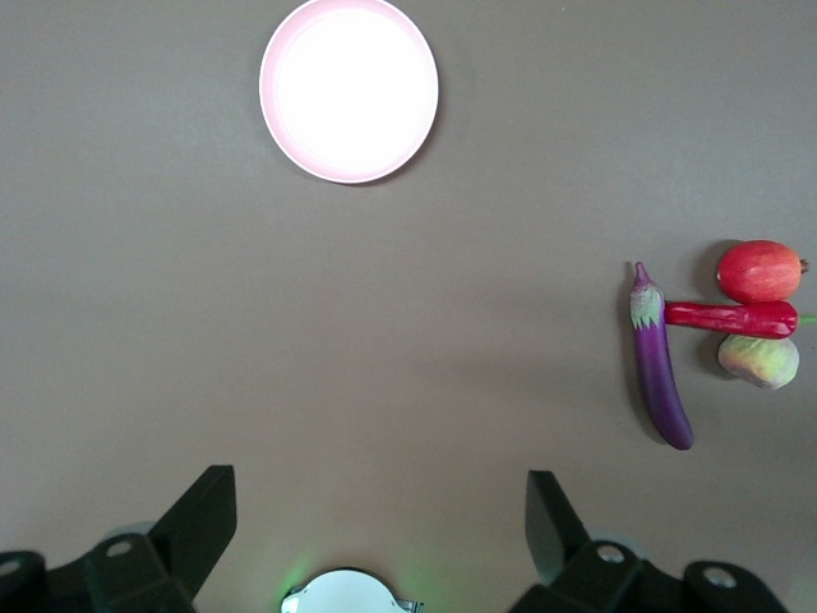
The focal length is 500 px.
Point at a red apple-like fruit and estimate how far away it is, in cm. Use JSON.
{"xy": [758, 271], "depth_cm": 54.3}
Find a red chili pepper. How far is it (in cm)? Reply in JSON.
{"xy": [728, 317], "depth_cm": 55.9}
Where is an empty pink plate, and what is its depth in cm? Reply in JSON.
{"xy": [349, 90], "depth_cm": 55.6}
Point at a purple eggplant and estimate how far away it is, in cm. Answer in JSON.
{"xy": [663, 377], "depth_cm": 59.5}
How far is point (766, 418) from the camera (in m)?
0.643
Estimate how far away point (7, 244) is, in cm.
60.8
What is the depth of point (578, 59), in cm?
55.5
